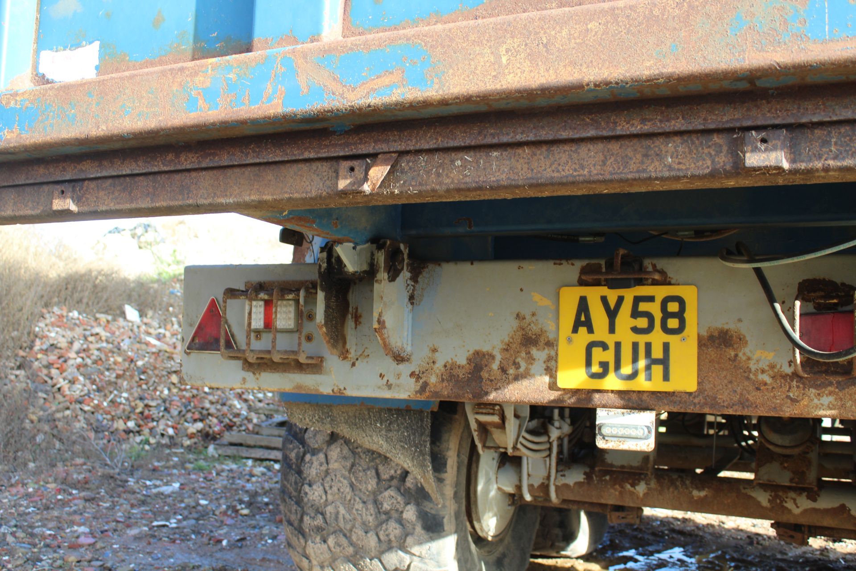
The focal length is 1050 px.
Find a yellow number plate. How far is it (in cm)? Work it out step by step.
Location: (628, 337)
Edge pixels: (560, 339), (697, 337)
Size in pixels = sqrt((697 - 560)**2 + (339 - 337)**2) = 137 px
Physical size ~ 28.7 cm
Depth = focal length * physical size / size in pixels = 1050 * 28.7 / 137 = 220.0 cm
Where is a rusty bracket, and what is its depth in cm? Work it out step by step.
Location: (274, 353)
Edge pixels: (254, 283), (286, 371)
Size in pixels = sqrt((286 - 254)**2 + (371 - 283)**2) = 94 px
Physical size ~ 21.7 cm
Depth = focal length * physical size / size in pixels = 1050 * 21.7 / 94 = 242.4 cm
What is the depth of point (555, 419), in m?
2.726
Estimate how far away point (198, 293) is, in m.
2.532
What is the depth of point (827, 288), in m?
2.086
